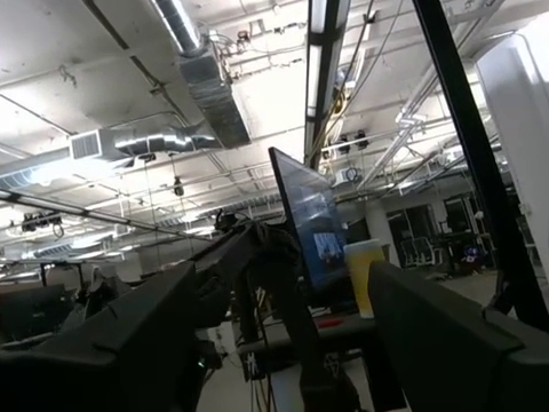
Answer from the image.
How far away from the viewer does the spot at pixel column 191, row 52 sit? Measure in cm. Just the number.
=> 273.9
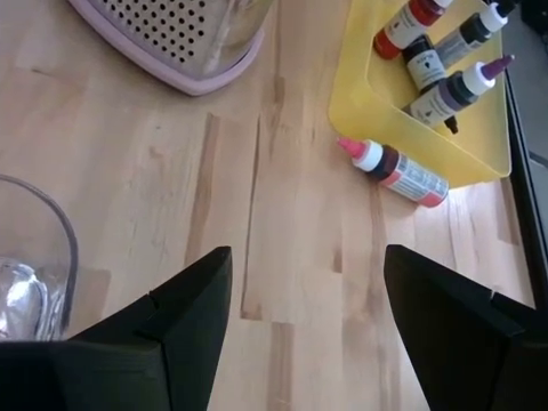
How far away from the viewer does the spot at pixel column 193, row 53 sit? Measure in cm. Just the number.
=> 25.5
